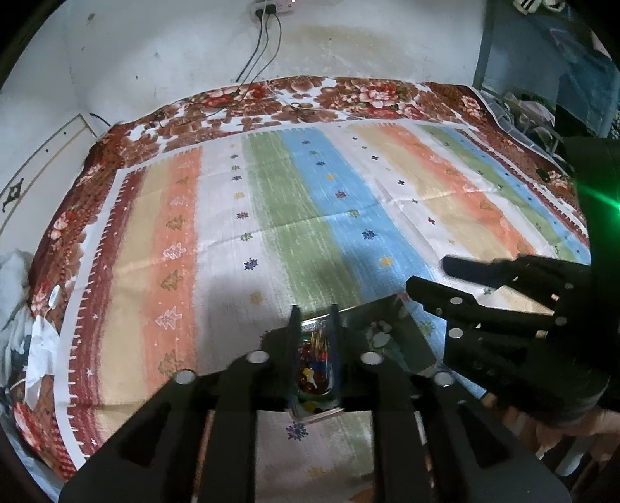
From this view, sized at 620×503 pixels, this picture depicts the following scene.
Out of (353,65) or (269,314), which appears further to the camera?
(353,65)

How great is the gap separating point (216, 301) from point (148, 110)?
3.548ft

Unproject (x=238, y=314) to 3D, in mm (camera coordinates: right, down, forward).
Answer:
(-98, 77, 289)

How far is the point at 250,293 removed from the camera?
31.0cm

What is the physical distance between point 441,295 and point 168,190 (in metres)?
0.56

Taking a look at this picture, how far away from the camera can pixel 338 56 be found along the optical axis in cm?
80.0

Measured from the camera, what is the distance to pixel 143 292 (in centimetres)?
30.3

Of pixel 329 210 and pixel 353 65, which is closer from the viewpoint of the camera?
pixel 329 210

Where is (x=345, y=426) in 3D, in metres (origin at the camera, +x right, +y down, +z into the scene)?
(0.033, 0.183, 0.203)

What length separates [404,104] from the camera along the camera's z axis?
0.83 metres

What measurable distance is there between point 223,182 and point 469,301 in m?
0.49

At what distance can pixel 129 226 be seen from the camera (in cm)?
39.6

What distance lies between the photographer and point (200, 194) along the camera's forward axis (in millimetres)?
452

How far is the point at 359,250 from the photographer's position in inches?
14.22

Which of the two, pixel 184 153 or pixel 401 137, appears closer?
pixel 184 153

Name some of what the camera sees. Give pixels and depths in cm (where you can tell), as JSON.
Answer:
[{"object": "open compartment box", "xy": [421, 348], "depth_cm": 21.5}, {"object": "floral blanket", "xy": [349, 97], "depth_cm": 80.3}, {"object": "coloured bead bracelet", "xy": [313, 368]}]

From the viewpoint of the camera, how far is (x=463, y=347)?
0.242 feet

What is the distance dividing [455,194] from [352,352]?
0.53 metres
